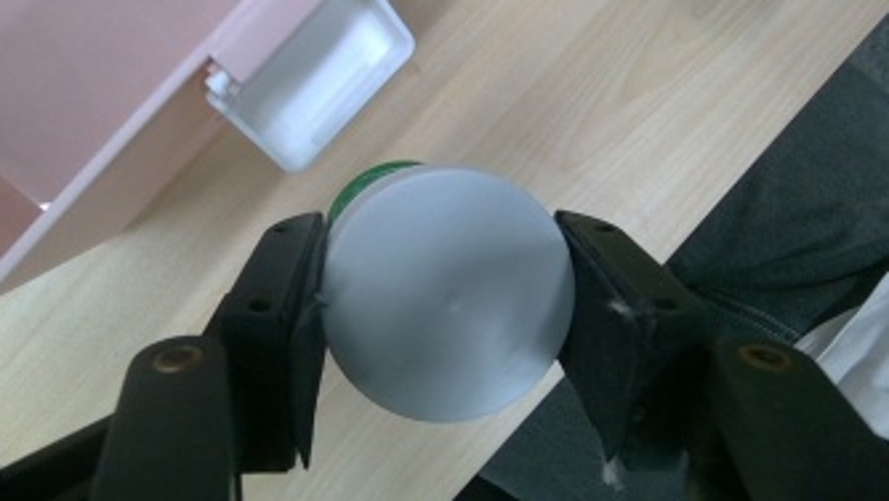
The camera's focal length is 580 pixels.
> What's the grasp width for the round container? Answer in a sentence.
The true width of the round container is 4.0 centimetres.
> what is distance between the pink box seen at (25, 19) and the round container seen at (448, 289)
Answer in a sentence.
The pink box seen at (25, 19) and the round container seen at (448, 289) are 21.3 centimetres apart.
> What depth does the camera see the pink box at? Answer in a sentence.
The camera depth at the pink box is 21.8 centimetres.
